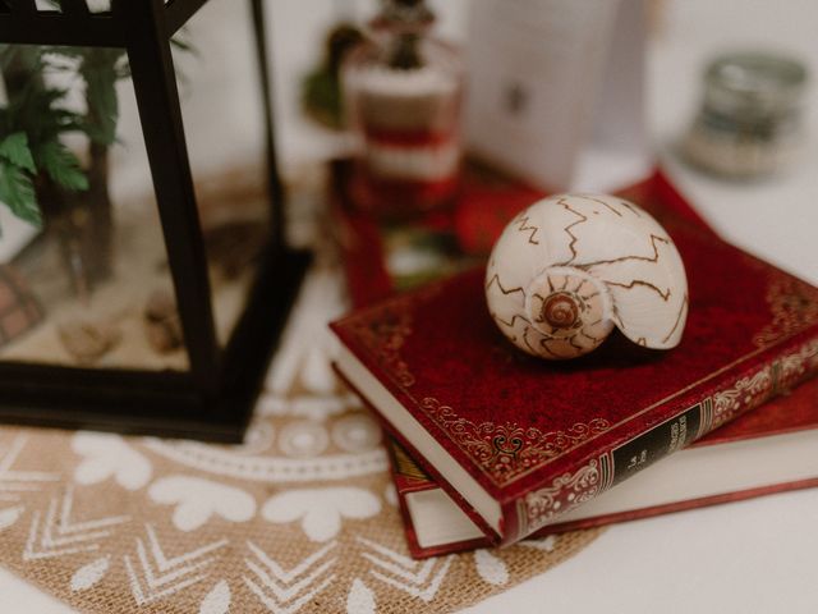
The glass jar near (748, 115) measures 6.5 cm across.
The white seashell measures 8.1 cm across.
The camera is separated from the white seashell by 47.1 cm.
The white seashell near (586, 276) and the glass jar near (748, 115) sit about 27.4 cm from each other.
